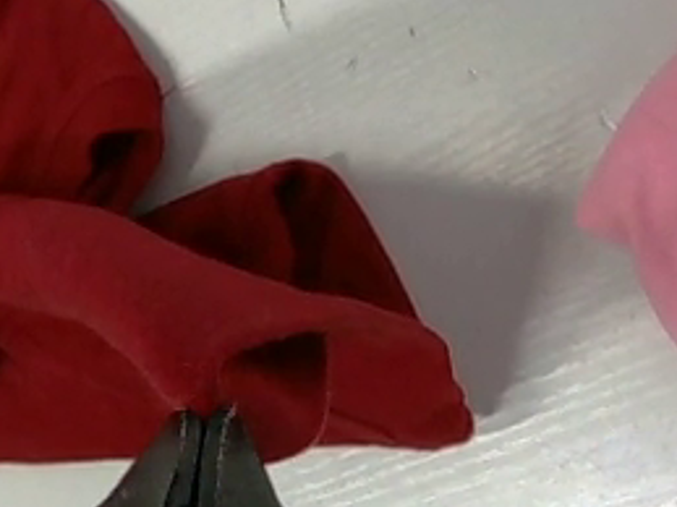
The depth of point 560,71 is 11.1in.
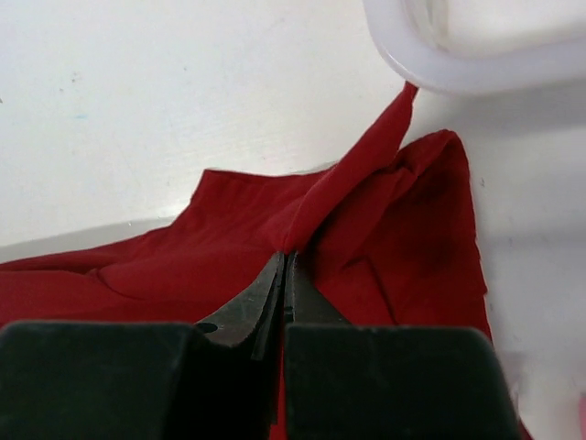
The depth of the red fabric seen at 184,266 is 9.0in.
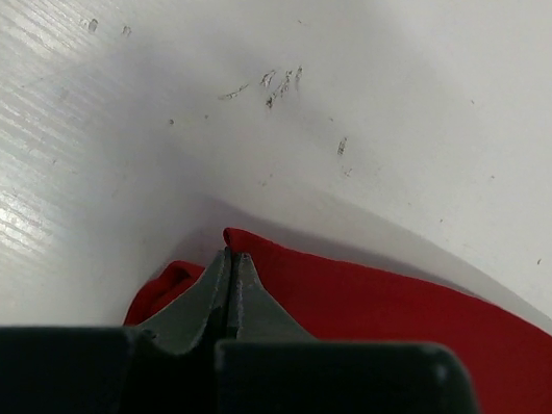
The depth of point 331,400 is 1.2in.
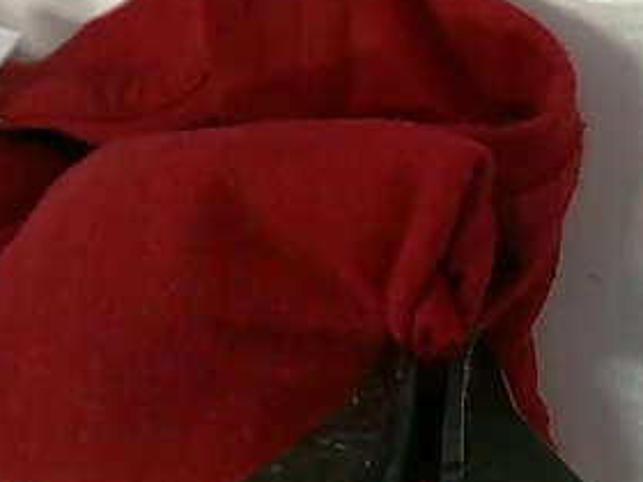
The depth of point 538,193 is 5.2in.
